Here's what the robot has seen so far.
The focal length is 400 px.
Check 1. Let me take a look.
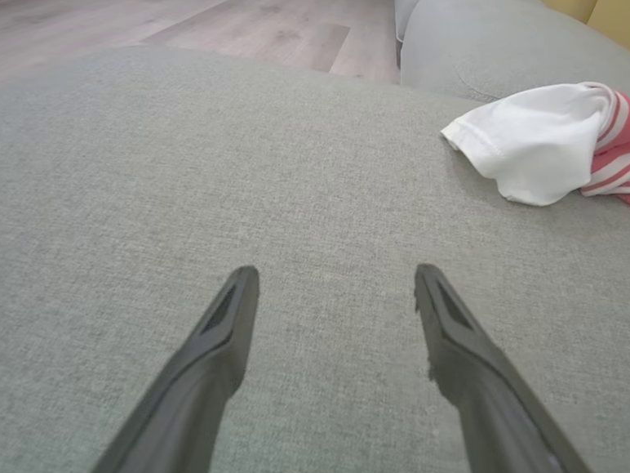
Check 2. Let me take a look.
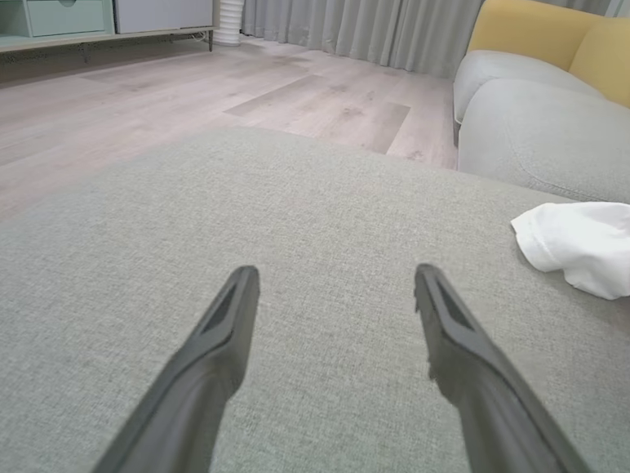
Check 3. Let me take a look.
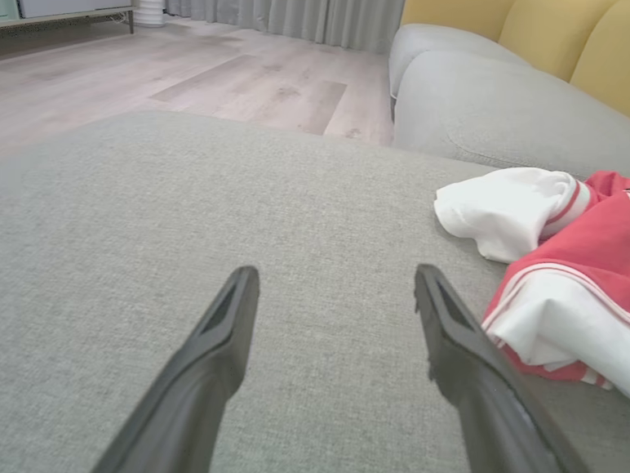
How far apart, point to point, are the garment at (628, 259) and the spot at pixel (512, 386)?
20 cm.

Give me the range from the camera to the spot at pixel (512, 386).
7 cm.

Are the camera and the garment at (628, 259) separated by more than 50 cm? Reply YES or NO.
NO.

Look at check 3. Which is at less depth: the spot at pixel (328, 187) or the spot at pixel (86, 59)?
The spot at pixel (328, 187).

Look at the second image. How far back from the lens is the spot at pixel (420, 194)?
37 cm.

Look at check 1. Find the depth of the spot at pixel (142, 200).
21 cm.

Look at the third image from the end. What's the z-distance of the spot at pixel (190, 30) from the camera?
173 cm.

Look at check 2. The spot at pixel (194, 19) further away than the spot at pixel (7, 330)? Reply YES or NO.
YES.

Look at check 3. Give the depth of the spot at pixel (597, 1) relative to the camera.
140 cm.

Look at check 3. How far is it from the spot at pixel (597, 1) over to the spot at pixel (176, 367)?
193 cm.

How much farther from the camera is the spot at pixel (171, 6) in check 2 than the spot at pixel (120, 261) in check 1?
212 cm.

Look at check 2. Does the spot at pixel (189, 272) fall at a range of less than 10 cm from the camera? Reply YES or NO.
NO.

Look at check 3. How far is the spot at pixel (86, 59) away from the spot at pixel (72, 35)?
58 cm.

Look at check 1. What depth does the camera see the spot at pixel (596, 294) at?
19 cm.

